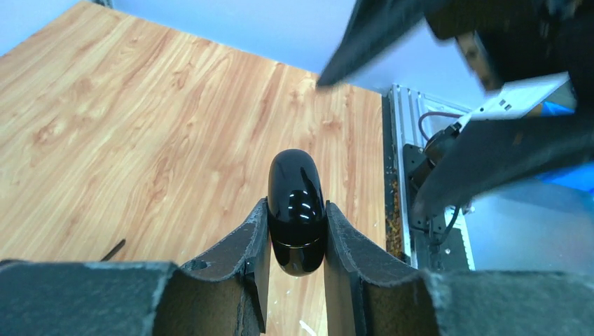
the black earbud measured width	2 cm
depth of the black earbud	11 cm
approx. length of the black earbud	5 cm
